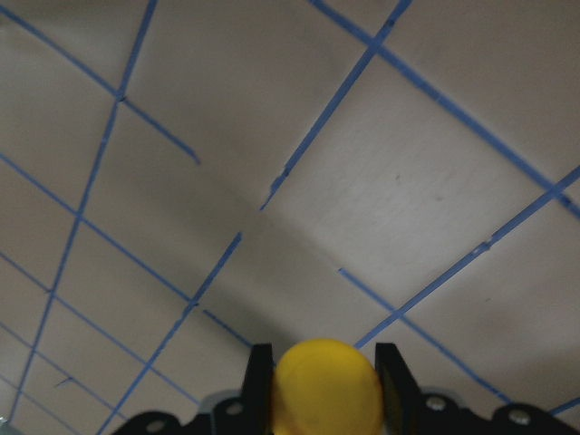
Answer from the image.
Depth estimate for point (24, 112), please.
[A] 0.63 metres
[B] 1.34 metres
A

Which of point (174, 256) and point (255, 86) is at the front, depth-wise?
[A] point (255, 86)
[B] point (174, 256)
A

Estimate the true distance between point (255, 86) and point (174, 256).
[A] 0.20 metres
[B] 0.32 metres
B

